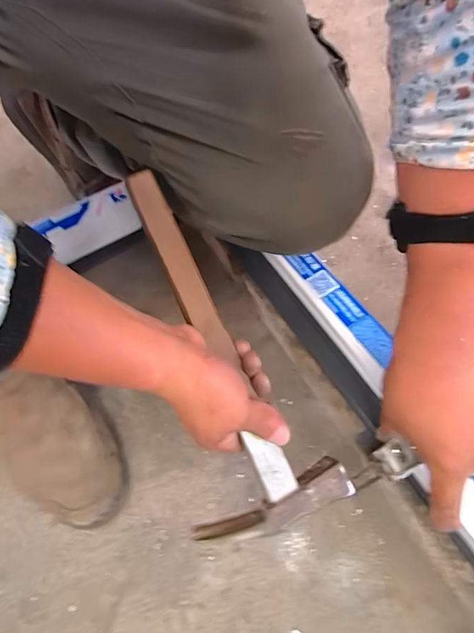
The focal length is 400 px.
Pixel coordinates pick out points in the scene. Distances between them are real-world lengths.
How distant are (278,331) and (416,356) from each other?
214 millimetres

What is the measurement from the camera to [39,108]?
0.505 metres

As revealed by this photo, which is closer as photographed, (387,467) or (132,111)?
(132,111)

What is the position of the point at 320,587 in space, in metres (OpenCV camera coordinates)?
(0.079, 0.255, 0.385)

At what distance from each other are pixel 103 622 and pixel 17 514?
0.454 ft

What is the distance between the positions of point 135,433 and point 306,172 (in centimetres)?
33.2

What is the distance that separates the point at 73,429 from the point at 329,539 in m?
0.279

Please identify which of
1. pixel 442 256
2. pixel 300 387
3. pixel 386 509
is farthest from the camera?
pixel 300 387

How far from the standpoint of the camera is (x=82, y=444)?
40.8 cm

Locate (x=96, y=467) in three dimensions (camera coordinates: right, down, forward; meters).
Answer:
(-0.140, 0.151, 0.402)

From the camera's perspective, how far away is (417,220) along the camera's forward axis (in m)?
0.259

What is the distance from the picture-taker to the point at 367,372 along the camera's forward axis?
37.4 cm

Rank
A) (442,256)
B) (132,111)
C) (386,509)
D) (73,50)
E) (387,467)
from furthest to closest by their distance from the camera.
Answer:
1. (386,509)
2. (387,467)
3. (132,111)
4. (73,50)
5. (442,256)

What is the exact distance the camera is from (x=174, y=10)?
0.898 ft

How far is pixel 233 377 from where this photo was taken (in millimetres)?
305

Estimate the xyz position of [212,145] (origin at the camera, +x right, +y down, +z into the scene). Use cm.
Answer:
(-1.8, -13.1, 30.2)

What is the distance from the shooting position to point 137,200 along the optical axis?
1.115 feet

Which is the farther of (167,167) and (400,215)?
(167,167)

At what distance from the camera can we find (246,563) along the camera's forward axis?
0.393 meters

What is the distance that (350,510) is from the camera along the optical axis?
1.333 ft

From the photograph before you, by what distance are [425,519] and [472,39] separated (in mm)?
362

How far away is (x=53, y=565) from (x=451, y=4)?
0.532m

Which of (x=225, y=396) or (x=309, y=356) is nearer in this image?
(x=225, y=396)
